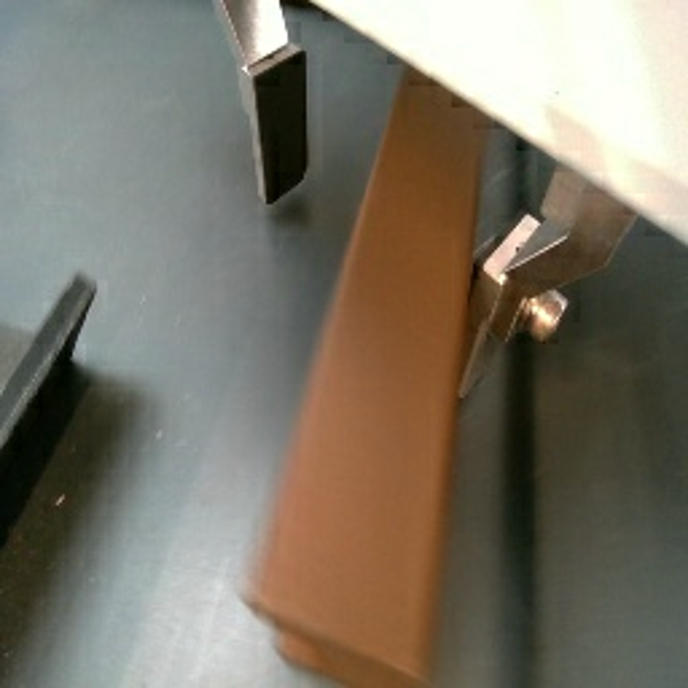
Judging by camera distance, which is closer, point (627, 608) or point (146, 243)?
point (627, 608)

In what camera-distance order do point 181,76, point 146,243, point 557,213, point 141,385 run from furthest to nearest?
1. point 181,76
2. point 146,243
3. point 141,385
4. point 557,213

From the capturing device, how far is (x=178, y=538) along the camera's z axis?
0.373 feet

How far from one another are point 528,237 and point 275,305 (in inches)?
3.28

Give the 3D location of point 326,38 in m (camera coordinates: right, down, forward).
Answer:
(-0.005, -0.131, 0.238)

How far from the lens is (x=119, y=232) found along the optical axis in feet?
0.549

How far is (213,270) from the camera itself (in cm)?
15.8

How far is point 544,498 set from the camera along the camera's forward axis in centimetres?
10.5

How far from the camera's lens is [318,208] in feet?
0.570

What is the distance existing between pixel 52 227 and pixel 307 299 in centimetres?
10.9

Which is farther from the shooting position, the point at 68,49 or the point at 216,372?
the point at 68,49

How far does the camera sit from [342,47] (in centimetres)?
23.4

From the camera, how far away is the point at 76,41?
0.237 m

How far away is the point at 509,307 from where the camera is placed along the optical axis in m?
0.106

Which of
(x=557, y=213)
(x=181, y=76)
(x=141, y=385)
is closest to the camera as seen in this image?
(x=557, y=213)

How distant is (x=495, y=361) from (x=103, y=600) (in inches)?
4.94

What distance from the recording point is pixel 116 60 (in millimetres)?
228

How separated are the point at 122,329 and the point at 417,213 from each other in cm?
10.4

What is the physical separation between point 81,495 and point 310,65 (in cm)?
18.9

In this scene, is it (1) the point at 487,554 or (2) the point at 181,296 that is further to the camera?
(2) the point at 181,296

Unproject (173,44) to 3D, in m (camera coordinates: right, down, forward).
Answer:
(-0.092, -0.129, 0.236)

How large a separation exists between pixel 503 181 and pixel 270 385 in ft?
0.400

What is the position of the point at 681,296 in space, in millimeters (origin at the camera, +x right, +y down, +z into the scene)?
(85, -9, 103)
